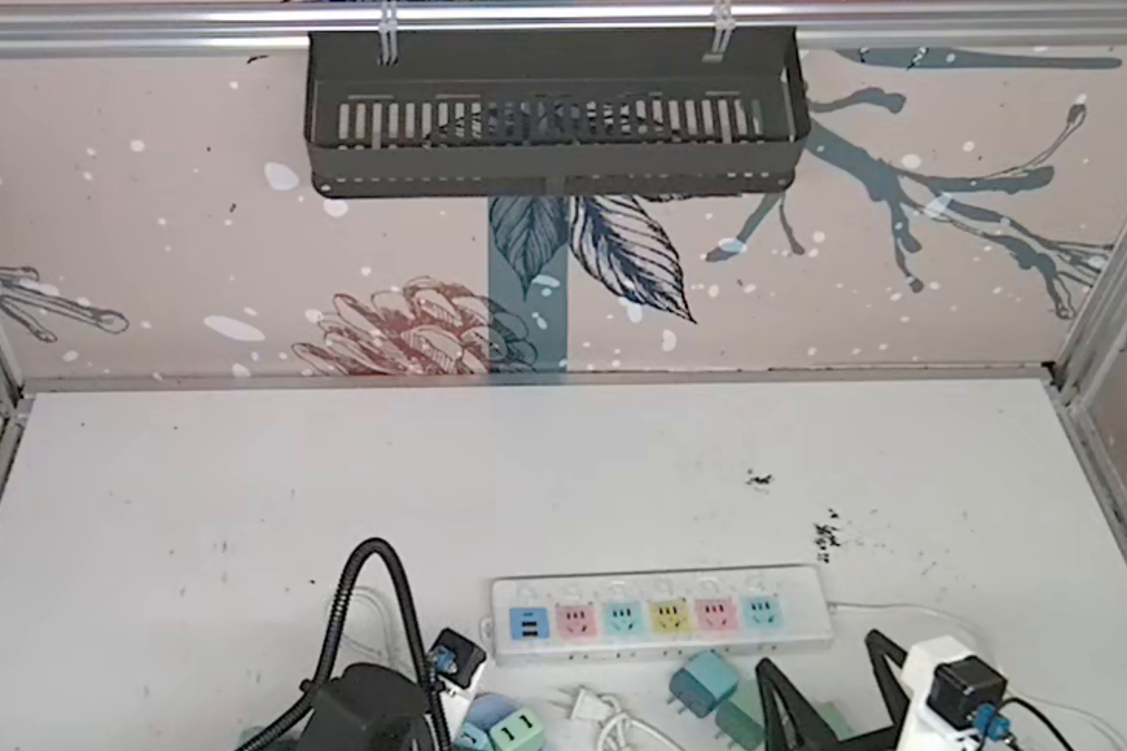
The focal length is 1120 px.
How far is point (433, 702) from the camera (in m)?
0.746
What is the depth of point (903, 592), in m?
1.060
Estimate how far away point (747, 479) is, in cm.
114.6
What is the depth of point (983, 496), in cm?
112.8
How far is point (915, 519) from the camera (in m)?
1.110
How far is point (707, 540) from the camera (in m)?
1.100
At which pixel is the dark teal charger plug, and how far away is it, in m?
(704, 685), 0.964 m
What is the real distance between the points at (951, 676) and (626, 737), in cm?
37.3
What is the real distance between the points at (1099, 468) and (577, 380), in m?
0.571
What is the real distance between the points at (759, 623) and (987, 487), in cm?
32.3
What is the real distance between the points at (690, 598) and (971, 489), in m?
0.346
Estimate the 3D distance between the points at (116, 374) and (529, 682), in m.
0.607
